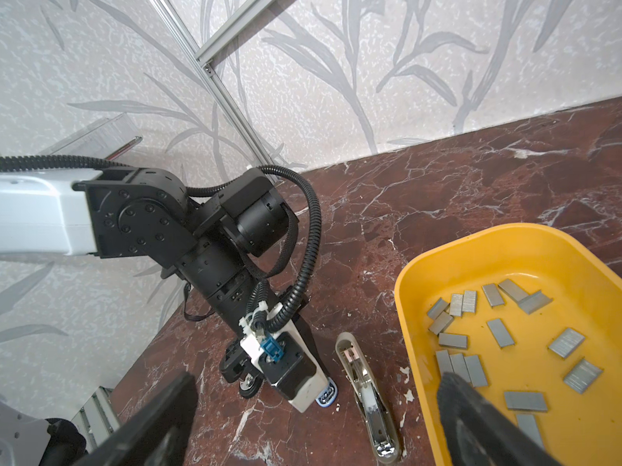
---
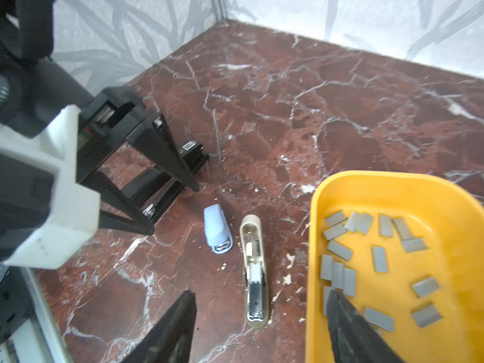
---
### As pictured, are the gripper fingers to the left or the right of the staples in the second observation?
left

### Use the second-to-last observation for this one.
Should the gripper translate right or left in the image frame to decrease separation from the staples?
right

